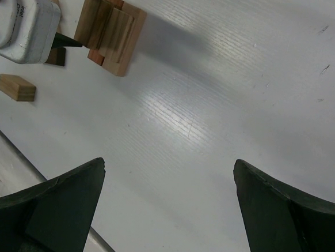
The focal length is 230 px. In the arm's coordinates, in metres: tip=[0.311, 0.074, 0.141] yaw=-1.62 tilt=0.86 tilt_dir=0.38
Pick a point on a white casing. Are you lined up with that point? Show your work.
White casing: at (22, 24)
Spot straight below the gripper: (222, 140)
Offset right in the image ≈ -0.075 m
Offset up in the image ≈ 0.086 m
Image right, in the arm's axes = (cos(yaw), sin(yaw)) = (cos(-1.62), sin(-1.62)) = (-0.049, -0.999)
Image up, in the arm's axes = (-sin(yaw), cos(yaw)) = (0.999, -0.049)
Move = offset right · image right + offset up · image up = -0.075 · (-0.049, -0.999) + 0.086 · (0.999, -0.049) = (0.090, 0.071) m
Goal = tip + move = (0.311, 0.074) + (0.090, 0.071) = (0.401, 0.145) m
Length of the move = √(0.090² + 0.071²) = 0.115 m
Lined up (within 0.02 m)? 0.115 ≥ 0.02, so no
